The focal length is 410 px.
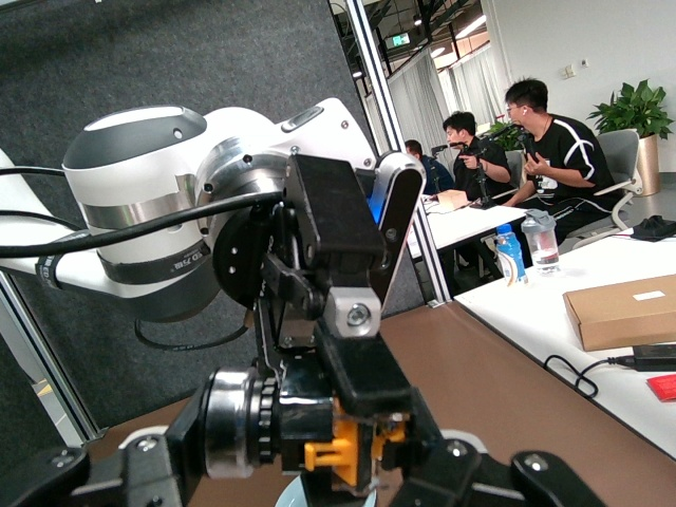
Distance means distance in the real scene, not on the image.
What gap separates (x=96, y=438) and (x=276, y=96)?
1157 millimetres

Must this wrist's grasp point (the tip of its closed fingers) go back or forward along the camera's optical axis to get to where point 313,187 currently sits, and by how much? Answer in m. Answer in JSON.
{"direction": "forward", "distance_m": 0.028}

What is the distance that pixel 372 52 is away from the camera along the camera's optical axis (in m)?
1.15

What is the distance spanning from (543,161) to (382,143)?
1672 mm

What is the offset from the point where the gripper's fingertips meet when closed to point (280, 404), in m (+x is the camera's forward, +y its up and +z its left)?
(-0.034, 0.013, 0.008)

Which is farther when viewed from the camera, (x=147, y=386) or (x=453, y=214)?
(x=453, y=214)

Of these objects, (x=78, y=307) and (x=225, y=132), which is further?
(x=78, y=307)

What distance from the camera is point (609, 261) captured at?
3.987 ft

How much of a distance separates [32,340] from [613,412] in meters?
1.41

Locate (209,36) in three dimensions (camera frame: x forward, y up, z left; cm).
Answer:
(115.3, 62.4, 37.3)

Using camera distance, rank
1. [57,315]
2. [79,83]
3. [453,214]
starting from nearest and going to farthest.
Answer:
[79,83] < [57,315] < [453,214]

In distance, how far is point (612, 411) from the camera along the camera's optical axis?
2.274 feet

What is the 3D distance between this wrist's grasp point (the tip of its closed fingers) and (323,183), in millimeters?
100

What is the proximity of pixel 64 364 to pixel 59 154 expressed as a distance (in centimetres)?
64.2

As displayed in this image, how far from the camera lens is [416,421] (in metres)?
0.13

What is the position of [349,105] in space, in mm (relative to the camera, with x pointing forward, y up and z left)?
(1259, 465, -25)

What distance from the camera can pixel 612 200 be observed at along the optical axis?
2.51m

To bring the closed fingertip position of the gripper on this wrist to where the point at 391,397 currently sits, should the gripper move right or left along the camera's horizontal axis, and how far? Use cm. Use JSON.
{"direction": "right", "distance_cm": 2.7}

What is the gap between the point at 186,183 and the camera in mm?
282

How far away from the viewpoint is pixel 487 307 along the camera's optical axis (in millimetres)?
1192

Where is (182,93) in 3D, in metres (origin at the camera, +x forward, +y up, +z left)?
(1.167, 0.466, 0.456)

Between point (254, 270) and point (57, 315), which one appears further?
point (57, 315)

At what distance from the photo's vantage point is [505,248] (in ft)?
4.14

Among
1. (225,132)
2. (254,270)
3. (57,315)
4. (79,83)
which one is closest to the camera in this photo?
(254,270)

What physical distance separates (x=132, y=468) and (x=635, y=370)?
3.010 ft

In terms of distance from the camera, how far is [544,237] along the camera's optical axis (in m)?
1.28

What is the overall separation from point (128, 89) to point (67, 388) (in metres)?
0.88
